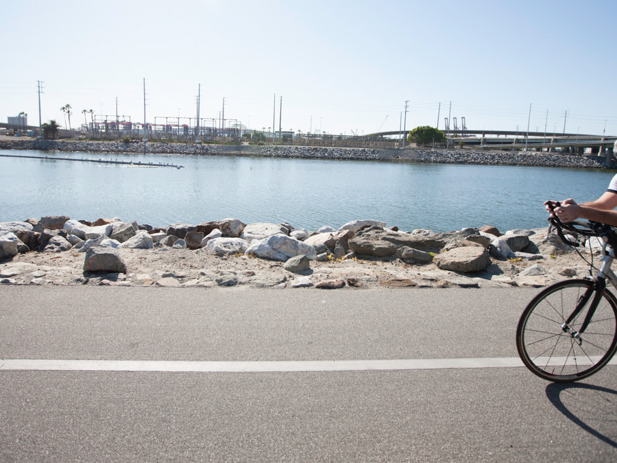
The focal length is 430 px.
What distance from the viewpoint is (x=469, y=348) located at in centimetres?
385

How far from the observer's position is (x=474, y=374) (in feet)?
11.1

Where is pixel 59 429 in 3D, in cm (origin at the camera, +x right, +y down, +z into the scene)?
(-151, 120, 258)

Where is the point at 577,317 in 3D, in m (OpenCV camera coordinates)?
(2.14, 0.68, 3.54)

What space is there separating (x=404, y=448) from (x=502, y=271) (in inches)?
197

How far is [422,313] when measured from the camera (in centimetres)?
459

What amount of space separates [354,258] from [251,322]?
401 centimetres

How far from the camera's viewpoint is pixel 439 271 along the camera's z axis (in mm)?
6653

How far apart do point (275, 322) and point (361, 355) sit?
99 cm

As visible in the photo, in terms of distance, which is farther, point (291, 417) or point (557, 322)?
point (557, 322)

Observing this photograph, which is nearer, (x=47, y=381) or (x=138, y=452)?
(x=138, y=452)

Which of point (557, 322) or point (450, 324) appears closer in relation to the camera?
point (557, 322)

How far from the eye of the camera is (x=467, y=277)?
6.31m

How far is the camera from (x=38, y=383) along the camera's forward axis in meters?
3.04

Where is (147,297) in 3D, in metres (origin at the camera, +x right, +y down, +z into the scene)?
(-1.84, 0.75, 4.86)

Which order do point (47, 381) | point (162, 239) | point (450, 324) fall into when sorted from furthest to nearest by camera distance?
point (162, 239) → point (450, 324) → point (47, 381)

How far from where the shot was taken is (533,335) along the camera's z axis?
11.8 ft

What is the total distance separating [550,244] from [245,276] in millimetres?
7747

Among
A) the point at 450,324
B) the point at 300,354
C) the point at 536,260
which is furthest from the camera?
the point at 536,260

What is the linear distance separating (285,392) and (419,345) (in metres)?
1.41

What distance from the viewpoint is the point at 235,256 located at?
769 cm

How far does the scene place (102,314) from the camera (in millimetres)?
4327

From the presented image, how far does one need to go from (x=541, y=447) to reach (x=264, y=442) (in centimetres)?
163
